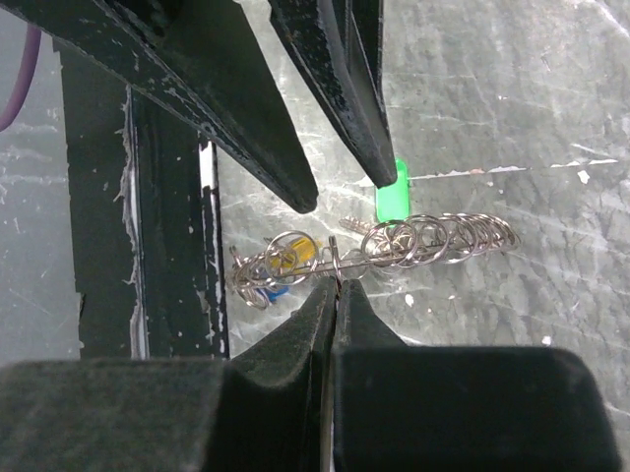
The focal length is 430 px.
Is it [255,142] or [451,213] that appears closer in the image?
[255,142]

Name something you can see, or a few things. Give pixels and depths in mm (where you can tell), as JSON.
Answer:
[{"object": "black rail", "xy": [95, 217], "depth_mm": 341}, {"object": "yellow key", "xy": [297, 246]}, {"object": "green key", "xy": [392, 204], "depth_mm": 289}, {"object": "blue key", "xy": [273, 293], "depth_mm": 311}, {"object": "keyring", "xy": [426, 239]}, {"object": "grey marbled bench", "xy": [574, 247], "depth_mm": 266}]

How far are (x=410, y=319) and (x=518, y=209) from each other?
10.4 centimetres

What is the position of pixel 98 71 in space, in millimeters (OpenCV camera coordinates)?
(-163, -126, 340)

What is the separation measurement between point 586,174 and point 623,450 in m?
0.18

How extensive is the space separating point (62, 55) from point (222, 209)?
17.7 centimetres

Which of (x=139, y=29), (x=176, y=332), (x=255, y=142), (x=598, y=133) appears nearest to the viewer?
(x=139, y=29)

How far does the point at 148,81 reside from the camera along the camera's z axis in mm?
100

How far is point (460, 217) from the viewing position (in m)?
0.28

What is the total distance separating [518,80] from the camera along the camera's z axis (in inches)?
10.79

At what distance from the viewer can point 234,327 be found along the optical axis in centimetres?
32.0

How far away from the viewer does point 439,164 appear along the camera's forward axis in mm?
286

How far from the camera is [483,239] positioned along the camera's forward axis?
10.92 inches

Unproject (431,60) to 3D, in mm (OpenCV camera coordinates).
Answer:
(81, -122, 288)

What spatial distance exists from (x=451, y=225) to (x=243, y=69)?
0.657 feet

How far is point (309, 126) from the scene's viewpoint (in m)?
0.31

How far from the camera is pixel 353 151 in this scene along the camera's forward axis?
11.4 cm
